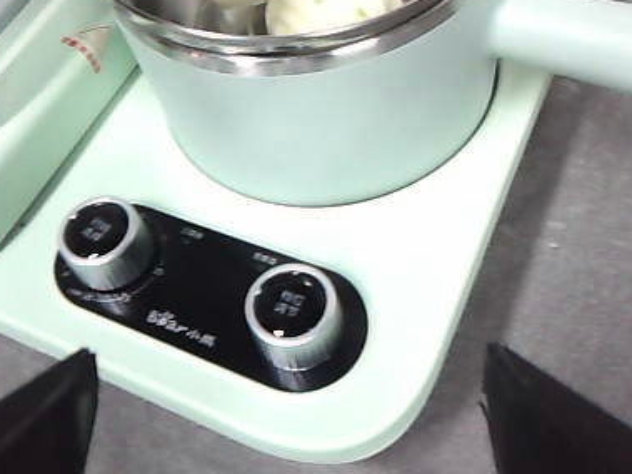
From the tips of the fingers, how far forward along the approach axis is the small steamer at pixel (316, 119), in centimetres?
15.2 centimetres
